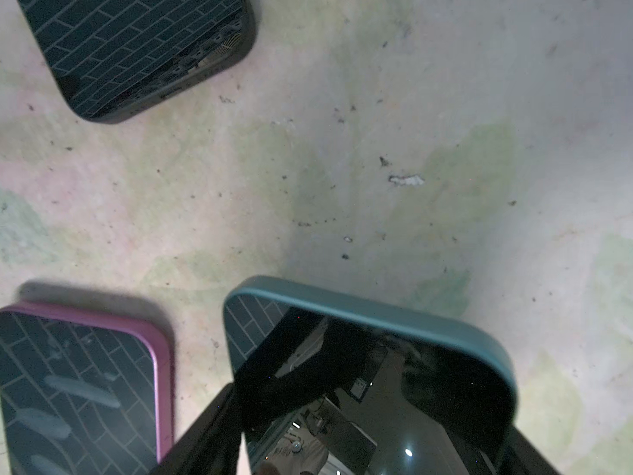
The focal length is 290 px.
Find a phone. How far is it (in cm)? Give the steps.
Position in the image: (138, 25)
Edge pixels: (35, 40), (254, 40)
Size in pixels = 254 - 35 = 219 px
Actual size ~ 7.4 cm
Depth = focal length * actual size / size in pixels = 290 * 7.4 / 219 = 9.8 cm
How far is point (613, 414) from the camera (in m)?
0.106
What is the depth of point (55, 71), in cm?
9.9
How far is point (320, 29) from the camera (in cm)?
9.4
